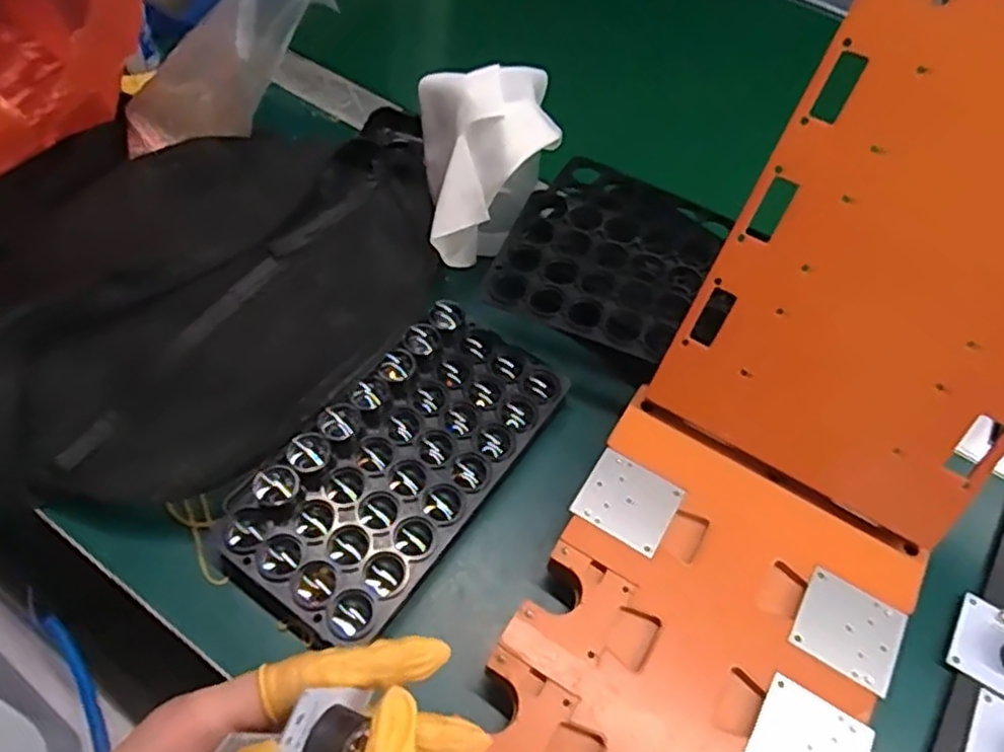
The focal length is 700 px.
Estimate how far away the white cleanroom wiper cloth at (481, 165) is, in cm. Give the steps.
Edge pixels: (475, 69), (473, 264)
Actual size ≈ 12.6 cm
Apparent size = sqrt((475 - 473)^2 + (264 - 69)^2) = 195 px
Distance = focal length * actual size / apparent size = 700 * 12.6 / 195 = 45.2 cm
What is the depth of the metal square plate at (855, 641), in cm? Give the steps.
Edge pixels: (799, 604), (897, 658)
Actual size ≈ 5.4 cm
Apparent size = sqrt((897 - 799)^2 + (658 - 604)^2) = 112 px
Distance = focal length * actual size / apparent size = 700 * 5.4 / 112 = 33.8 cm
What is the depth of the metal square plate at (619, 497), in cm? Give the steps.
Edge pixels: (587, 478), (669, 526)
Actual size ≈ 5.0 cm
Apparent size = sqrt((669 - 587)^2 + (526 - 478)^2) = 95 px
Distance = focal length * actual size / apparent size = 700 * 5.0 / 95 = 36.8 cm
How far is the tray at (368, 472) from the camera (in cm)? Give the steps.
Edge pixels: (492, 333), (268, 612)
Actual size ≈ 19.9 cm
Apparent size = sqrt((492 - 268)^2 + (612 - 333)^2) = 358 px
Distance = focal length * actual size / apparent size = 700 * 19.9 / 358 = 38.9 cm
